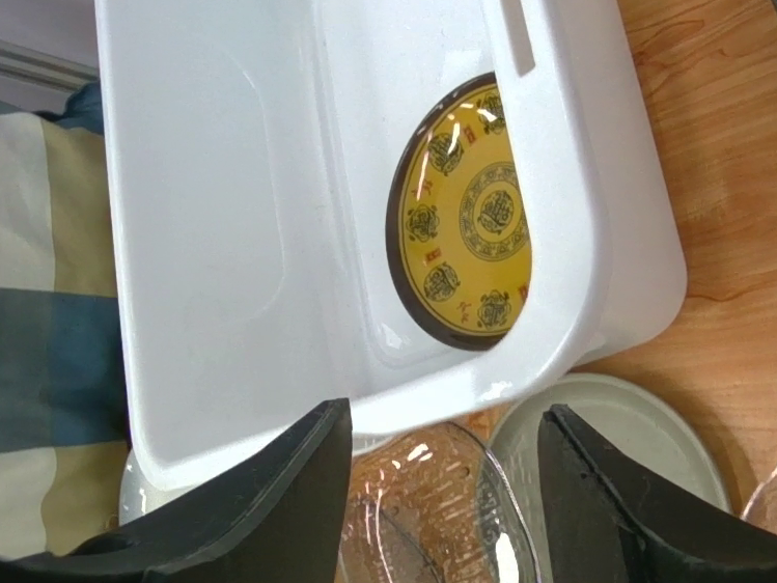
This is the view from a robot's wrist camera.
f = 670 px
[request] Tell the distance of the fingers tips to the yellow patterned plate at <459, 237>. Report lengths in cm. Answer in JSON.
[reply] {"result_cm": 24.7}
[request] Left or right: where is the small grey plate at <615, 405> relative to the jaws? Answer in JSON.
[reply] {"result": "right"}
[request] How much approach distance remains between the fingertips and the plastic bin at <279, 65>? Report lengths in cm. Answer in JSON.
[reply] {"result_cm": 39.5}
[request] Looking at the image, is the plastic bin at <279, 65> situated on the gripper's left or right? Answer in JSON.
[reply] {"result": "left"}
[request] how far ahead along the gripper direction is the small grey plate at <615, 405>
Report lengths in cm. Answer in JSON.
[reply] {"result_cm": 10.0}
